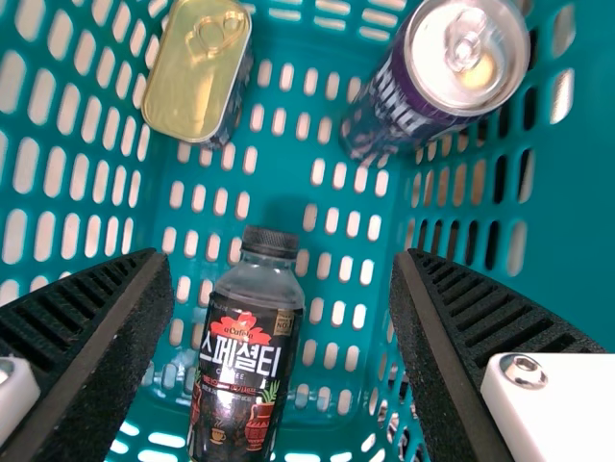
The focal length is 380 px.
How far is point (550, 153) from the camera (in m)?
0.154
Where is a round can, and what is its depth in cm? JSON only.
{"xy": [437, 78], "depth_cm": 15.6}
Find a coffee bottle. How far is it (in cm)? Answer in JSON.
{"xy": [245, 361], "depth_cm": 23.5}
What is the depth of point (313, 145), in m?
0.304
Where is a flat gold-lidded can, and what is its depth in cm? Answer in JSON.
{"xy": [197, 72], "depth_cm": 25.0}
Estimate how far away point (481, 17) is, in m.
0.154
